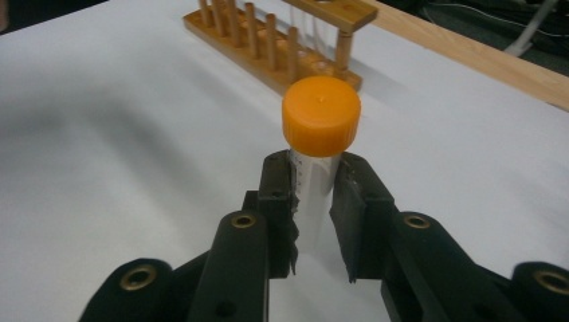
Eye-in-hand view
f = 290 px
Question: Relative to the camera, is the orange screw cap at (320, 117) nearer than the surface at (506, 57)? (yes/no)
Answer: Yes

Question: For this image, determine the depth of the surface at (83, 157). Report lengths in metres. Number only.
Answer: 0.259

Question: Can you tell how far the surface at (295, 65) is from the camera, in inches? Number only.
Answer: 10.8

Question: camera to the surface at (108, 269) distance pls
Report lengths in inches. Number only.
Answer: 7.9

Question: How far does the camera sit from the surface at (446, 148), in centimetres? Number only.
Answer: 26.0

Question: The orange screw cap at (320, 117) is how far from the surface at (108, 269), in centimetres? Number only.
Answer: 20.8

